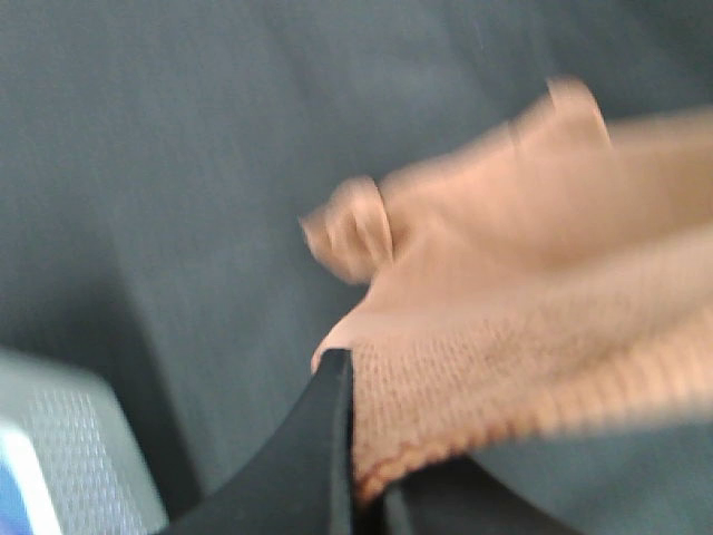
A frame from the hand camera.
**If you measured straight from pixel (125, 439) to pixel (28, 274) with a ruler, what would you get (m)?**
approx. 0.195m

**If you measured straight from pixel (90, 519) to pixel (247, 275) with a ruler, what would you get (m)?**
approx. 0.221m

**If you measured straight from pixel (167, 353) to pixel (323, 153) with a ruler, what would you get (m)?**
approx. 0.224m

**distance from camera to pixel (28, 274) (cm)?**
approx. 50.2cm

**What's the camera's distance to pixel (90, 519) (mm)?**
approx. 310mm

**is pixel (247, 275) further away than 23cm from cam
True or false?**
true

